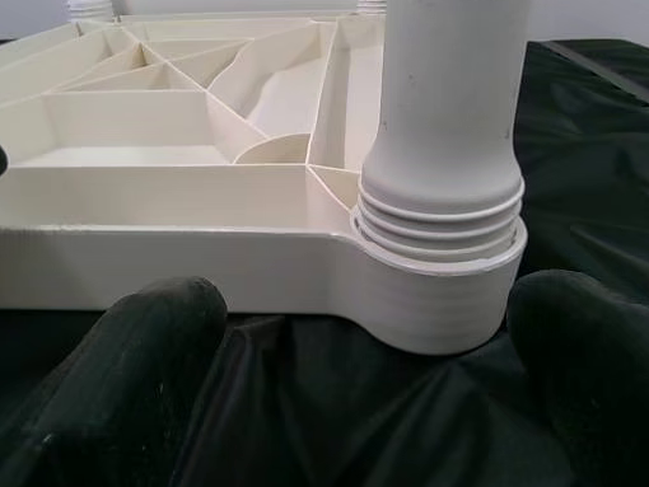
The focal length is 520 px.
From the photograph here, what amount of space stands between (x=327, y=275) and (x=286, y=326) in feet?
0.085

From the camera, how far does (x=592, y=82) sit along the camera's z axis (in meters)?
0.459

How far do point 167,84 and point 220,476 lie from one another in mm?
300

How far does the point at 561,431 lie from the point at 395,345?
88 millimetres

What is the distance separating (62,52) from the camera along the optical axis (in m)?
0.434

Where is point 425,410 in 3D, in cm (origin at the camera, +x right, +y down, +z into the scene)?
(3.0, 4.9, 15.1)

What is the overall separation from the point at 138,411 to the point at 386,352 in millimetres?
121

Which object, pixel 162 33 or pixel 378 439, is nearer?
pixel 378 439

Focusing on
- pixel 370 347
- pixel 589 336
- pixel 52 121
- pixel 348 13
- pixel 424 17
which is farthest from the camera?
pixel 348 13

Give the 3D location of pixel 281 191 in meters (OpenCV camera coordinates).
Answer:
(-0.016, -0.020, 0.200)

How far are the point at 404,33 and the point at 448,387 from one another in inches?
4.03

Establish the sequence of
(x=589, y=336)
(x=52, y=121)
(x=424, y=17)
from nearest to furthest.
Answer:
(x=589, y=336)
(x=424, y=17)
(x=52, y=121)

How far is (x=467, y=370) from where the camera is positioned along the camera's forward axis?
6.41 inches

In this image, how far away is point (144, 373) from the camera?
66 mm

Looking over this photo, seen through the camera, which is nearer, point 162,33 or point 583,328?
point 583,328

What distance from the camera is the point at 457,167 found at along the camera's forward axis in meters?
0.138

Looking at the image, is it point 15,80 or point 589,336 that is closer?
point 589,336

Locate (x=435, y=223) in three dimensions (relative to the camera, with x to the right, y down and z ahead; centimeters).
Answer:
(3.1, -0.6, 14.3)

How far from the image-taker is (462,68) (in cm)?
12.4

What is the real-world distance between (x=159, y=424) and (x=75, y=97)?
0.978 feet

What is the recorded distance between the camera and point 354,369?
0.556 ft

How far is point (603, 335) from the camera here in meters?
0.073

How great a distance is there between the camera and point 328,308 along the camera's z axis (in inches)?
7.36
